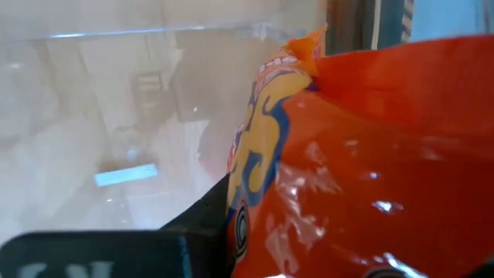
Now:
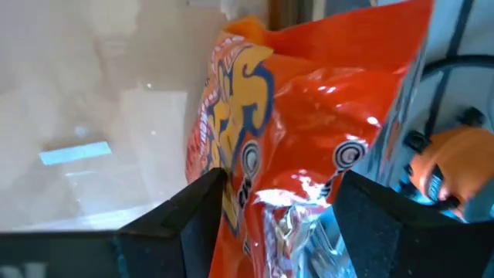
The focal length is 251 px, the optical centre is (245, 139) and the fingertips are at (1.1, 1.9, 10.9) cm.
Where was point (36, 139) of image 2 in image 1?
[93, 160]
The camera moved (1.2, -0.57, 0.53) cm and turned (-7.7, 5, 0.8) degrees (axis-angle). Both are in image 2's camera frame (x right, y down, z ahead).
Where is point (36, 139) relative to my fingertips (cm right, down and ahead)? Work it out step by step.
Match in image 1: (93, 160)
Lens distortion: small
Without the rotation = (93, 160) rotated by (7.7, -5, -0.8) degrees = (62, 129)
Shift in x = 62 - 36 = 26 px
Pixels from centre = 62 - 245 = -183 px
Depth = (focal length * move right - pixels from centre * move ahead) / shift = (251 * 1.2 - (-183) * 0.53) / 26 = (301.2 - (-96.99)) / 26 = 398.19 / 26 = 15.3 cm
Right of the camera ≈ -12.9 cm
Down from the camera ≈ 0.0 cm
From the fingertips = (right, down, depth) - fingertips = (-12.9, 0.0, 15.3) - (1.1, 1.9, 10.9) = (-14.0, -1.9, 4.4) cm
Between the fingers? no
